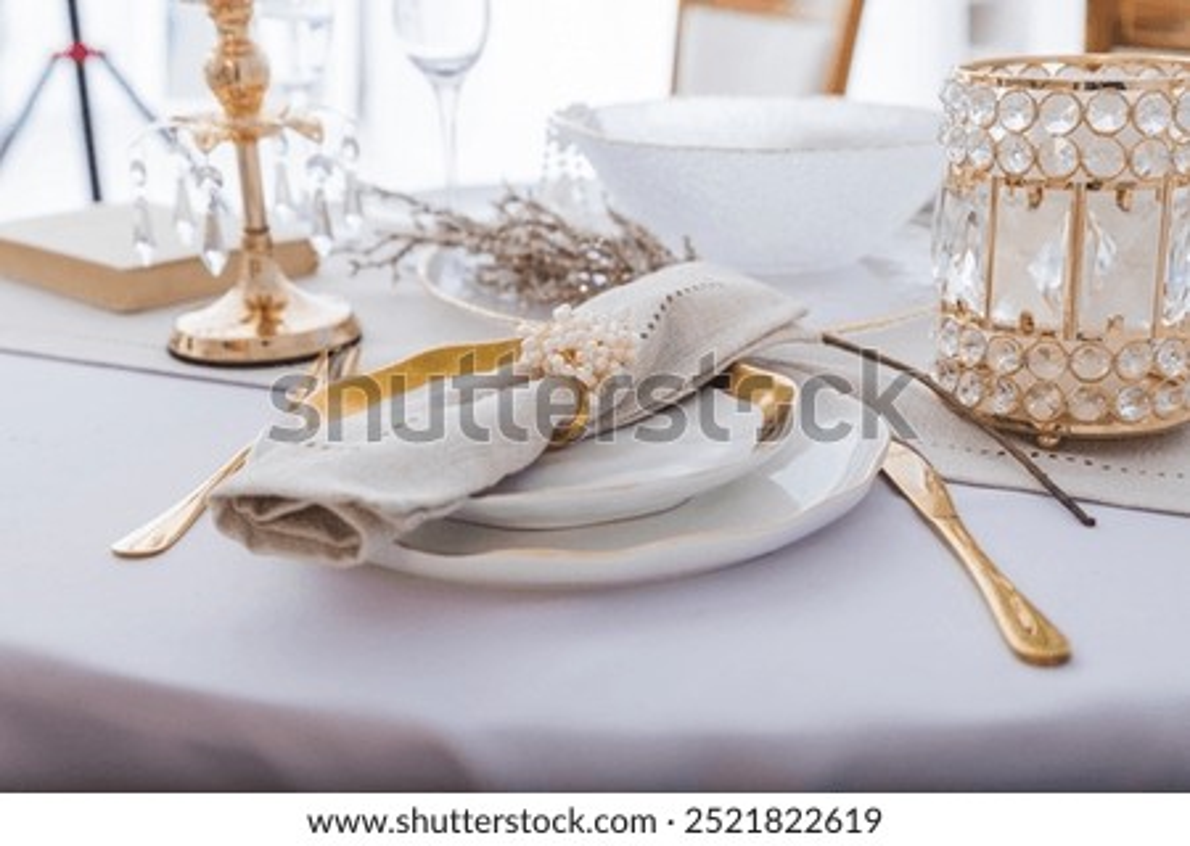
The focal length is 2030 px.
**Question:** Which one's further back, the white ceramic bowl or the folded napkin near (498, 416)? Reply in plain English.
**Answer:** The white ceramic bowl lies farther out.

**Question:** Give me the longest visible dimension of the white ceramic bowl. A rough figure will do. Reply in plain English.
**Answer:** Best guess, 9 inches.

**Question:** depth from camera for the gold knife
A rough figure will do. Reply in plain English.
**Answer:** 36 inches.

